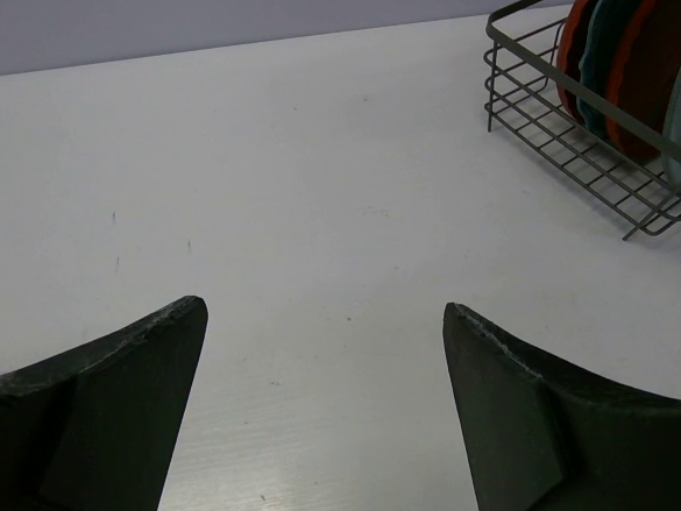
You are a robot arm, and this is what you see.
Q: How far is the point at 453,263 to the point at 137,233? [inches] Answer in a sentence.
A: The direct distance between the point at 453,263 and the point at 137,233 works out to 11.3 inches.
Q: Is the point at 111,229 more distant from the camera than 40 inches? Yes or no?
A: No
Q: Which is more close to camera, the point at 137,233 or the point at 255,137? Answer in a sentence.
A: In the depth comparison of the point at 137,233 and the point at 255,137, the closer one is the point at 137,233.
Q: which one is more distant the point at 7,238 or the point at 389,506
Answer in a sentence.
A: Looking at the point at 7,238 and the point at 389,506, the one further back is the point at 7,238.
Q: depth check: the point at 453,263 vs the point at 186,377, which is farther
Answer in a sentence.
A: Comparing the point at 453,263 with the point at 186,377, the object at greater depth is the point at 453,263.
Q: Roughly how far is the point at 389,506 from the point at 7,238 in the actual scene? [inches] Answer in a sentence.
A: Measured in 3D, the distance from the point at 389,506 to the point at 7,238 is 15.9 inches.
